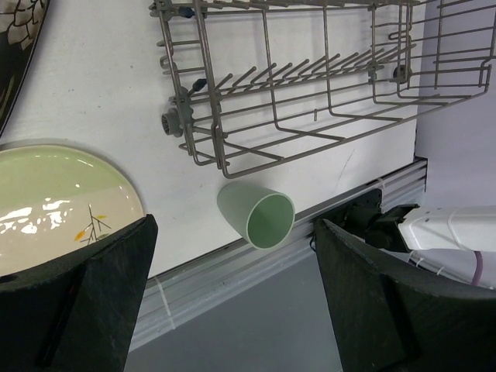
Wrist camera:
Toward the cream plate @ [54, 194]: must the cup @ [260, 217] shift left or right in the frame?
Options: right | left
left
So if the arm pushes the gripper 43 cm forward, do the fingertips end up past the cup @ [260, 217] or not?
Options: Yes | No
Yes
In the direction the gripper is pointing, would moving 7.1 cm take the fingertips beyond the cream plate @ [54, 194]?
Options: No | Yes
No
